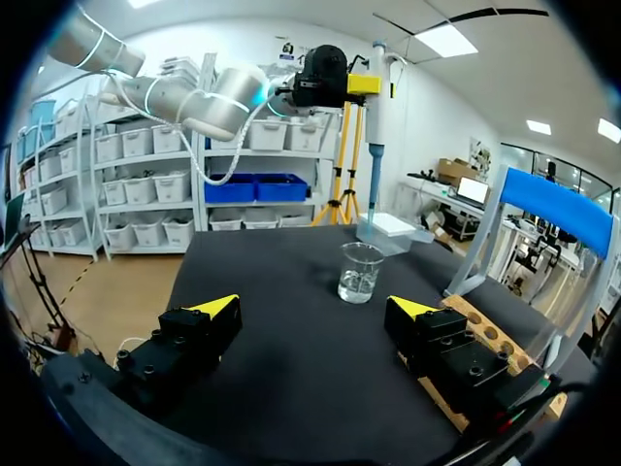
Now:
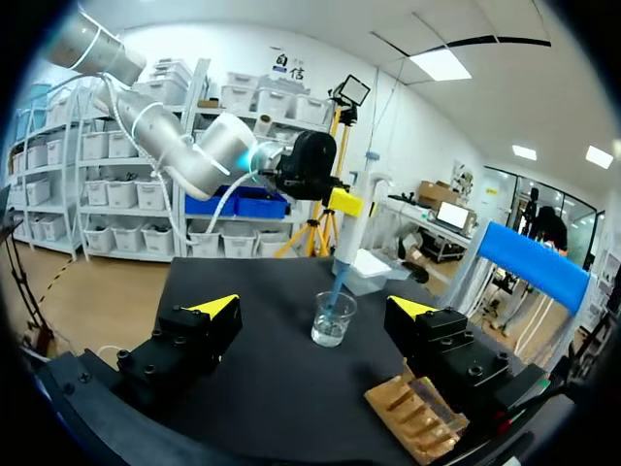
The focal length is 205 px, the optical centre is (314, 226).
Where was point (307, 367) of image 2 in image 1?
[333, 325]
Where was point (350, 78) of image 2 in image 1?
[358, 58]
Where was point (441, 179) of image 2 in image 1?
[458, 156]
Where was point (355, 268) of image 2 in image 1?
[379, 227]
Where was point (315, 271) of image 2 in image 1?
[339, 236]
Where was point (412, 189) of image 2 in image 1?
[431, 167]
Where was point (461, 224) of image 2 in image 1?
[481, 199]
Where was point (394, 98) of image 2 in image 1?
[404, 77]
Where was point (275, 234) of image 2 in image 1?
[297, 218]
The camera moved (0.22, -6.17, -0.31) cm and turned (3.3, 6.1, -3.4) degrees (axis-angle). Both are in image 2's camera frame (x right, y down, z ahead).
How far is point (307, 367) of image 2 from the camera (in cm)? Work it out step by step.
Same point in image 1: (333, 325)
Lens distortion: too large to triangulate
Depth ~ 26.2 cm
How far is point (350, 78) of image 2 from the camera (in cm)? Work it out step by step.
Same point in image 1: (358, 58)
Lens distortion: too large to triangulate
Depth ~ 126.9 cm
